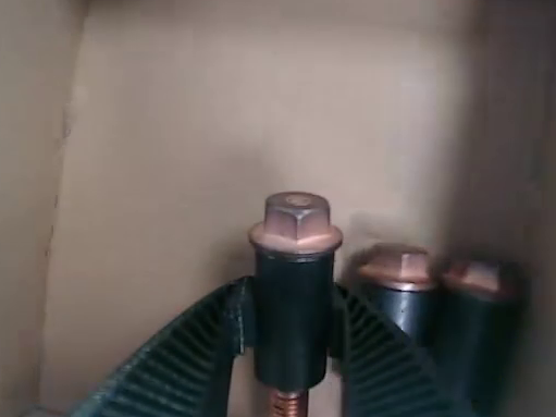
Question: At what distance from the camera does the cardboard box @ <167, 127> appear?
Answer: about 0.165 m

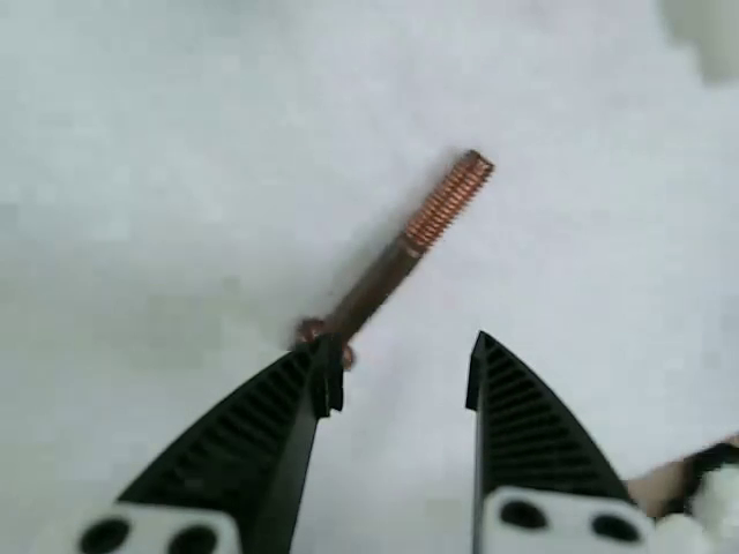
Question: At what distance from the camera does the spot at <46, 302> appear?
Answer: about 0.151 m

